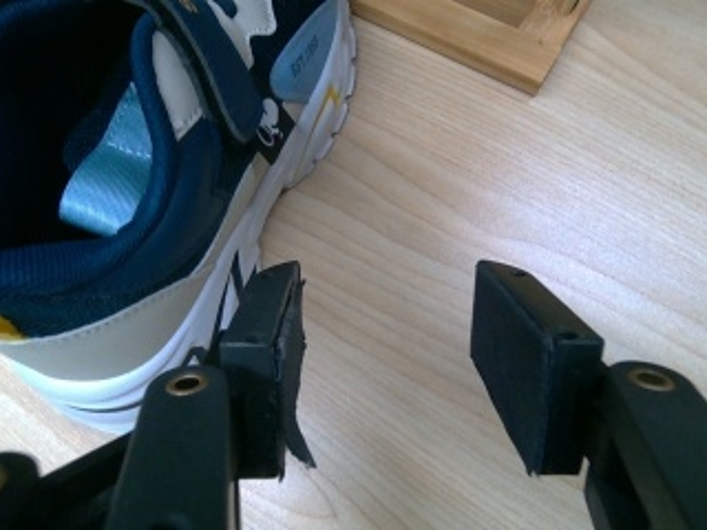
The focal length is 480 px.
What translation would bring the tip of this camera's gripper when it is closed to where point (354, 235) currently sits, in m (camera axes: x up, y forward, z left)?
(0.019, 0.086, 0.007)

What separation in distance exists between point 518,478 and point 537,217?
0.326ft

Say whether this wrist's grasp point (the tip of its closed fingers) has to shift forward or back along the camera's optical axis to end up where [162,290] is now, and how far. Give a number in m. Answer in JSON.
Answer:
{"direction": "forward", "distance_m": 0.024}

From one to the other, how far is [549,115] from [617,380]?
166mm

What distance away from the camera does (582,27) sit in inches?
8.53

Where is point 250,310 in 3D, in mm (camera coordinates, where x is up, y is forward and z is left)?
(-8, 84, 18)

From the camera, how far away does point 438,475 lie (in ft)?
0.567

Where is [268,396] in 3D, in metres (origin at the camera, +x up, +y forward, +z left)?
(-0.020, 0.074, 0.013)

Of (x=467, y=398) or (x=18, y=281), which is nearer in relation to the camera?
(x=18, y=281)

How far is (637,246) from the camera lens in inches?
7.43

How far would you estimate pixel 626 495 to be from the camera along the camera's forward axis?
66 millimetres

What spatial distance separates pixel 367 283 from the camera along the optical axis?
0.193m

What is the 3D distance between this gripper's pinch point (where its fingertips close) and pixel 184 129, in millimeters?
67

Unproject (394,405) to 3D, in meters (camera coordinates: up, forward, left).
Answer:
(-0.053, 0.180, -0.015)

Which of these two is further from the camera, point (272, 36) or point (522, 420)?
point (272, 36)

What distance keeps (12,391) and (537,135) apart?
0.242m

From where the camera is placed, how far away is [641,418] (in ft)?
0.199

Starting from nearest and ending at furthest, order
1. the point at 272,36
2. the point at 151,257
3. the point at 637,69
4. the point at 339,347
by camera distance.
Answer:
the point at 151,257 < the point at 272,36 < the point at 339,347 < the point at 637,69

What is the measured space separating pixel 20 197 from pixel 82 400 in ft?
0.214

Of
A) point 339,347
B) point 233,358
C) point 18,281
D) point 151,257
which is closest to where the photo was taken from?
point 233,358

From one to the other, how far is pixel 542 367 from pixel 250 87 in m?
0.114

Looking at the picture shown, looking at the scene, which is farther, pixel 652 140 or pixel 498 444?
pixel 652 140

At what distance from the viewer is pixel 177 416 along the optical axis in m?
0.062

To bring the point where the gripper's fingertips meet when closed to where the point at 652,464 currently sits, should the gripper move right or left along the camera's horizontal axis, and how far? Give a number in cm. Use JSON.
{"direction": "right", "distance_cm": 2.6}

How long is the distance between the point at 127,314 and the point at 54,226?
4.0 centimetres

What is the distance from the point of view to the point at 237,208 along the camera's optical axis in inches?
6.25

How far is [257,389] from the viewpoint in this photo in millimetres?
74
